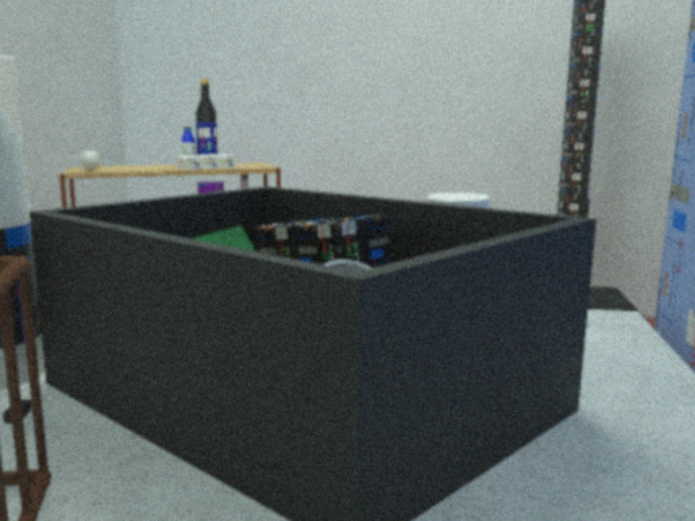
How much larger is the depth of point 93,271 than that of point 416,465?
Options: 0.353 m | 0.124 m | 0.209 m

0.124 m

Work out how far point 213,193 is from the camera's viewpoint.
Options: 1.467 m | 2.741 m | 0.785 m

0.785 m

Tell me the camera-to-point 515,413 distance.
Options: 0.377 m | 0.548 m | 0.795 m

0.548 m

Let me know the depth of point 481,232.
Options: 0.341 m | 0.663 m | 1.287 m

0.663 m

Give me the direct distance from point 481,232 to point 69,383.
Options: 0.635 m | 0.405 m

0.405 m

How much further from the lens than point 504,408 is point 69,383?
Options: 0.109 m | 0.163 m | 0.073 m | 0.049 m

0.109 m

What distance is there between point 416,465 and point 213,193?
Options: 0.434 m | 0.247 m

0.434 m

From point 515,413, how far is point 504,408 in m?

0.020 m.

